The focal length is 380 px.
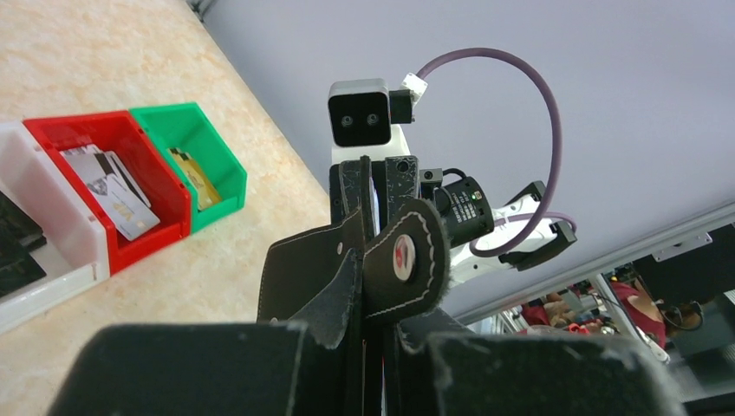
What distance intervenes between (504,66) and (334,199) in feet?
2.12

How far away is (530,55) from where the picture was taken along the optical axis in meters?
0.74

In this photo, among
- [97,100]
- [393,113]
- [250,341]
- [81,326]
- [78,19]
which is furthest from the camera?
[78,19]

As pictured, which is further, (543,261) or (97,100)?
(97,100)

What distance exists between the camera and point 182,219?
510mm

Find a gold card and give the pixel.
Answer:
(195, 178)

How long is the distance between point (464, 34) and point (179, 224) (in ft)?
2.10

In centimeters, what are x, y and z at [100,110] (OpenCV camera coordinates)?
(-40.6, -14.5, 55.0)

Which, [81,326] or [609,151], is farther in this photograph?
[609,151]

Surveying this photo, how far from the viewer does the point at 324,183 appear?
956 mm

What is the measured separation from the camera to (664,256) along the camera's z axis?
88.3 centimetres

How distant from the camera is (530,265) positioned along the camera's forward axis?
1.733ft

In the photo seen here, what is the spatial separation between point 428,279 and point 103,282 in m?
0.50

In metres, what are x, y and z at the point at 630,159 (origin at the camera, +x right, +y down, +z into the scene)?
(0.515, -0.098, 0.743)

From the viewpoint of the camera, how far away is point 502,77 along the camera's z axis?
2.512 ft

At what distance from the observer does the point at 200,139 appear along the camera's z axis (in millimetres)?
608

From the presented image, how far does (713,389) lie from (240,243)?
509.5 centimetres

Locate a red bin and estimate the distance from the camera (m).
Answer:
(165, 185), 0.502 m

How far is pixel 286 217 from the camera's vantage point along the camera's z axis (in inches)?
29.84
